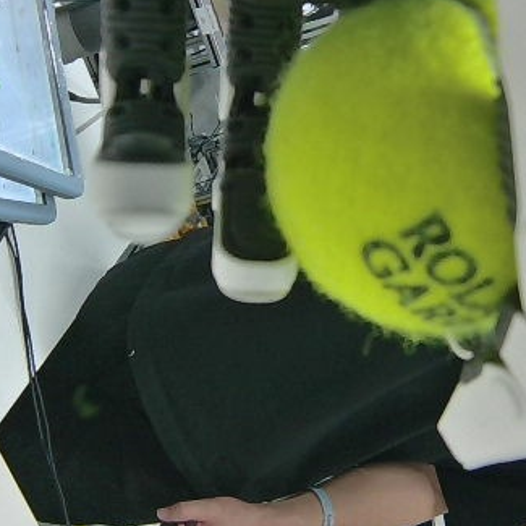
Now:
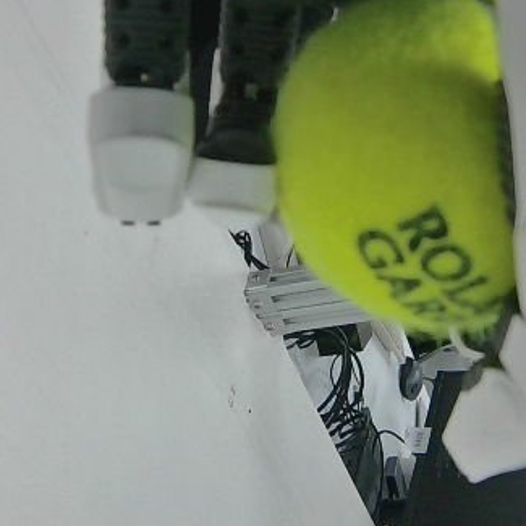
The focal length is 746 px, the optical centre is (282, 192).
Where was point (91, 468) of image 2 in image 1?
out of view
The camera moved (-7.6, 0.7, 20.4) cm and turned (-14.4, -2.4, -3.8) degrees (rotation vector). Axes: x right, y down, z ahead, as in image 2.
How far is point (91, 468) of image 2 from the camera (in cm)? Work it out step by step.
In image 1: out of view, so can't triangulate
Depth ≈ 49.1 cm
